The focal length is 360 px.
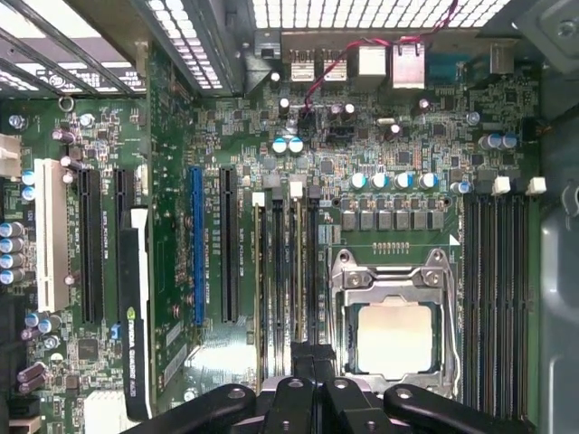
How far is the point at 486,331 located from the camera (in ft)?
0.692

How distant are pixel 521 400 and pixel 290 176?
0.193 m

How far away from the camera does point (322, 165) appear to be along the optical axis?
0.693 feet

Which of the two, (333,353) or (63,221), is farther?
(63,221)

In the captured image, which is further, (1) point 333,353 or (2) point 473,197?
(2) point 473,197

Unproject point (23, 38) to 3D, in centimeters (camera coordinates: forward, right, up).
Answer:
(14.4, -10.7, 7.5)

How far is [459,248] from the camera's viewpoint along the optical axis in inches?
8.42

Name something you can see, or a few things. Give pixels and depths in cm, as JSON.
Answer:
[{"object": "white latches", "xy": [296, 189], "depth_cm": 19.4}, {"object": "CPU socket", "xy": [393, 335], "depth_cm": 20.7}]

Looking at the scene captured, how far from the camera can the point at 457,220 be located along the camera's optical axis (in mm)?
214

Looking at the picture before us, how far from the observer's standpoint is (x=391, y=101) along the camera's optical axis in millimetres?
206

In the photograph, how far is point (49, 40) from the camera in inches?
5.71

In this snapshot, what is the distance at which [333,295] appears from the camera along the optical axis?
0.695 ft

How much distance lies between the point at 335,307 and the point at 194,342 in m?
0.084

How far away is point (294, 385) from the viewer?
116 millimetres

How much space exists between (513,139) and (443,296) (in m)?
0.099

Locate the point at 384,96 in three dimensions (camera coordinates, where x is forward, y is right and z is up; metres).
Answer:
(0.201, 0.054, 0.071)

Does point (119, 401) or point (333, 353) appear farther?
point (119, 401)

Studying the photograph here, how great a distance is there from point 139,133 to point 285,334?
14.7 centimetres
